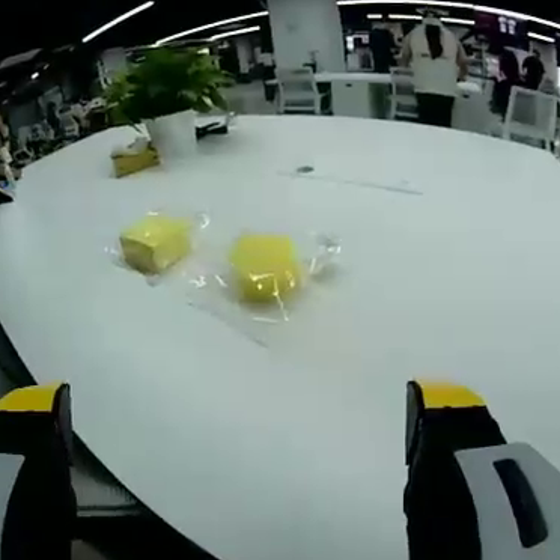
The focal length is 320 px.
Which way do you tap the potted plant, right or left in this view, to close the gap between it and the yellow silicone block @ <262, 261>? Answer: right
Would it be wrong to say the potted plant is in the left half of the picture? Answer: no
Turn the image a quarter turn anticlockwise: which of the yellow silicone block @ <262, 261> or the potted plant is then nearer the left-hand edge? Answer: the potted plant
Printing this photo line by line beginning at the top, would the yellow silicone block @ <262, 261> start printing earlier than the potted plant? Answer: no
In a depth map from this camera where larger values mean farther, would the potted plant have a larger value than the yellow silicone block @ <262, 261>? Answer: yes
